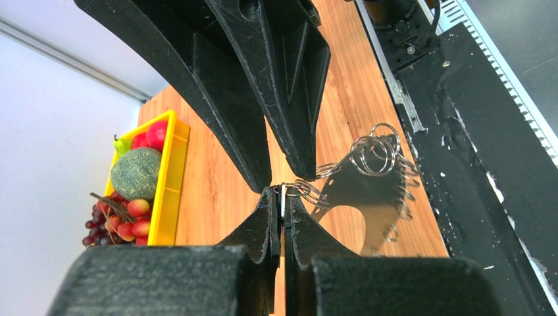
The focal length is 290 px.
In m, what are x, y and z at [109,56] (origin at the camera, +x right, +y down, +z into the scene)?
(-0.498, -0.297, 0.803)

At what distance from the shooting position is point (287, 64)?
0.471 ft

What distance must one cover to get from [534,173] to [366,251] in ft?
0.652

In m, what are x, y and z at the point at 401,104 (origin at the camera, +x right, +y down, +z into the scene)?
(0.162, -0.078, 0.394)

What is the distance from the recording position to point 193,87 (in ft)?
0.446

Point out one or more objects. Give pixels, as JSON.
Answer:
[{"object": "hoop", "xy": [398, 152]}]

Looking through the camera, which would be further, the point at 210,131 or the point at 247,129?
the point at 210,131

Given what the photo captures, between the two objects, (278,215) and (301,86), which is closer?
(278,215)

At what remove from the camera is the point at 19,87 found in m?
0.670

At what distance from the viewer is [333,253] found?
7.7cm

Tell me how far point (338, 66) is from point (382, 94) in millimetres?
104

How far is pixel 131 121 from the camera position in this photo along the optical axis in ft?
2.918

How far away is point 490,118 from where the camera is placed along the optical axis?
321mm

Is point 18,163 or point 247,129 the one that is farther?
point 18,163

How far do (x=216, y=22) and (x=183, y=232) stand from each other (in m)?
0.515

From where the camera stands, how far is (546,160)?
280 millimetres

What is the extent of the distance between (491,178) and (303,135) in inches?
10.59

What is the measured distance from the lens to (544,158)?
0.281 m
